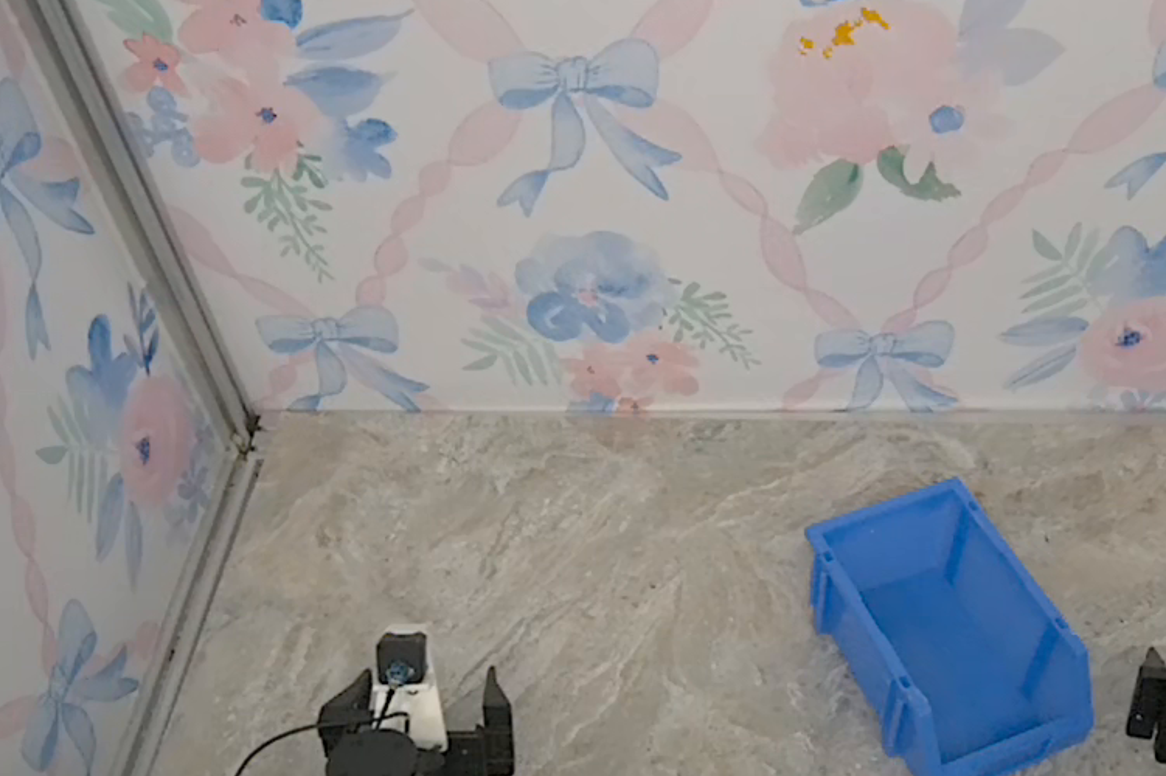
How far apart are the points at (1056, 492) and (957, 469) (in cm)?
10.1
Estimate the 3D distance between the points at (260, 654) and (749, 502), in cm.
47.9
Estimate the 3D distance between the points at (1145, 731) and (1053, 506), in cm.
30.9
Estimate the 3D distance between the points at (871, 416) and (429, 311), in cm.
47.2
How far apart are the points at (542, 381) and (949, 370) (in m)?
0.429
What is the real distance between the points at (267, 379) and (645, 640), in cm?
51.7
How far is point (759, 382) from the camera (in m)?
1.229
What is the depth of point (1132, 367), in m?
1.208
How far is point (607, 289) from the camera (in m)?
1.140
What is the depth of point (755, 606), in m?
1.082
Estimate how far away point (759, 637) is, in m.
1.059
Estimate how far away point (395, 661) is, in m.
0.788
